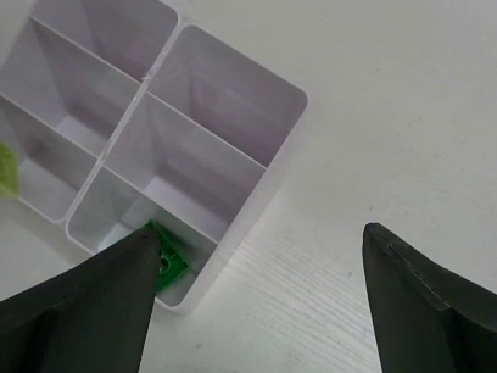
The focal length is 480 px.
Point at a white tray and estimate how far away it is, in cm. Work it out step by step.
Pixel: (135, 118)
Edge pixels: (67, 236), (198, 28)
Span in pixels = √((198 - 67)² + (236 - 28)²) = 246 px
True span ≈ 15.9 cm
Depth = focal length · true span / span in pixels = 480 · 15.9 / 246 = 31.0 cm
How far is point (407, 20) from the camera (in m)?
0.484
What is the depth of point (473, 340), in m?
0.066
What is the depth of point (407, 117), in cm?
44.3
